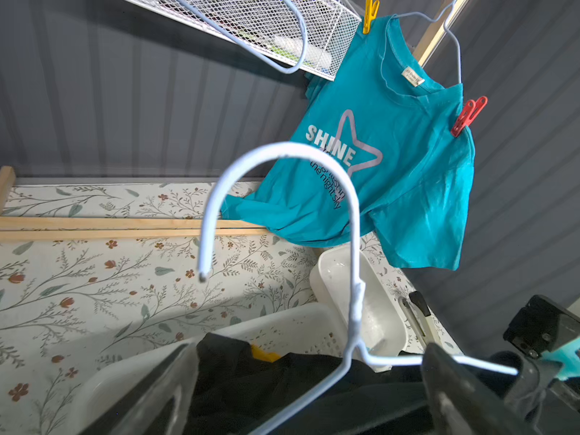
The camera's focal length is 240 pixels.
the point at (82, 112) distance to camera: 46.1 centimeters
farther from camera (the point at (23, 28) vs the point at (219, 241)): the point at (219, 241)
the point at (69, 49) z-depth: 39.3 centimeters
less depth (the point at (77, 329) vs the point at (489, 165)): the point at (77, 329)
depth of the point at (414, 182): 39.2 centimeters
